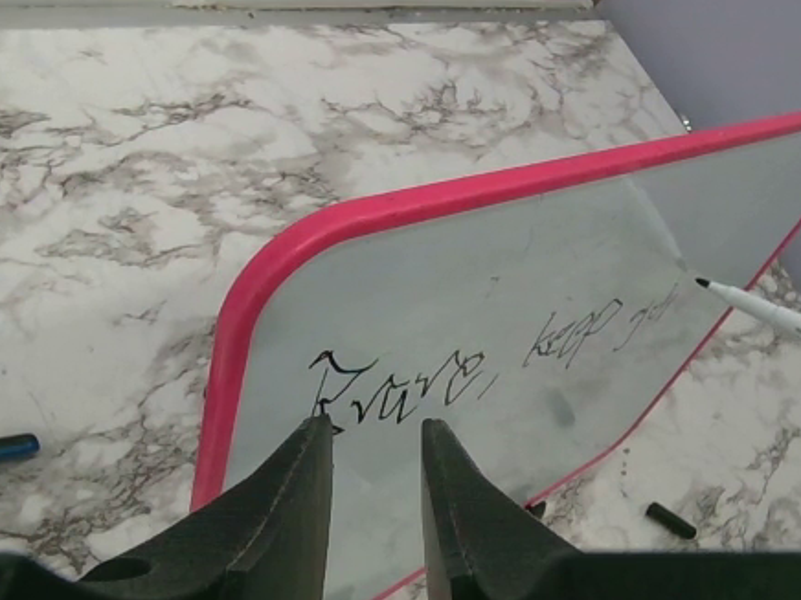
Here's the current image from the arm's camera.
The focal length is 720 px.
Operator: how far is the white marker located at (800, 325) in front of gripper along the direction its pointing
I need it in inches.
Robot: 4.4 in
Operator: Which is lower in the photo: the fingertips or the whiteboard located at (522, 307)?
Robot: the fingertips
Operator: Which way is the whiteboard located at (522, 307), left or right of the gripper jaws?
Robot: right
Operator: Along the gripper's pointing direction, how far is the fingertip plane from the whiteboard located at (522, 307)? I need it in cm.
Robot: 7.3 cm
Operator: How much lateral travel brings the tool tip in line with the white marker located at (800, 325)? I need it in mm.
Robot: right: 168 mm
